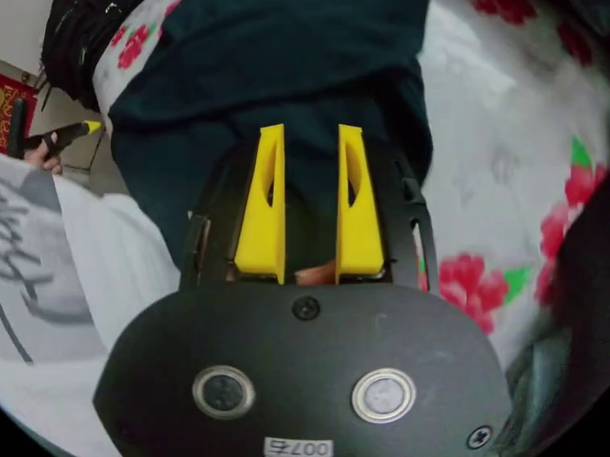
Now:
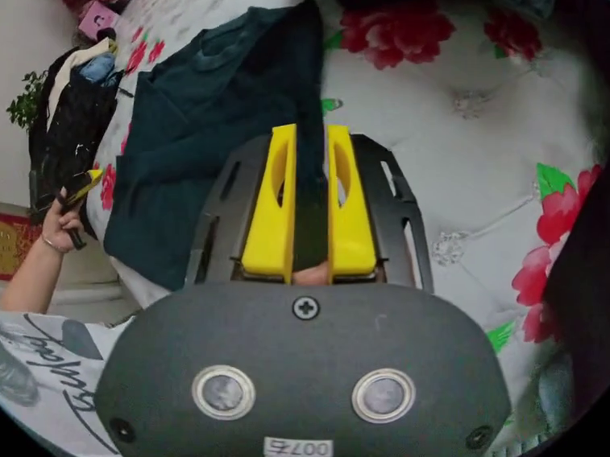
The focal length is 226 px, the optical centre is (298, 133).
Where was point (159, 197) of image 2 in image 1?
[211, 51]
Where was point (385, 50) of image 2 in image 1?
[484, 1]
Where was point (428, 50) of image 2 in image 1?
[515, 17]
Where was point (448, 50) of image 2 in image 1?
[529, 25]
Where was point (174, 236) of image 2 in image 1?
[216, 92]
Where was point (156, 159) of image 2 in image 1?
[221, 16]
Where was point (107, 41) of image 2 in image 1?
out of view
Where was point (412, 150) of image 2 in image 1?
[493, 79]
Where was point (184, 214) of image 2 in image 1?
[241, 70]
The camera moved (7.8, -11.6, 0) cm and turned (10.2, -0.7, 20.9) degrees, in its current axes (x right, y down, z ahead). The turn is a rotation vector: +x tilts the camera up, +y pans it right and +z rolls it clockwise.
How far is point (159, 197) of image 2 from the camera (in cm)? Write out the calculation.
Same point in image 1: (211, 51)
Lens distortion: too large to triangulate
Depth ≈ 31.9 cm
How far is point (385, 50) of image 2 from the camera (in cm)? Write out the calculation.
Same point in image 1: (484, 1)
Lens distortion: too large to triangulate
Depth ≈ 24.3 cm
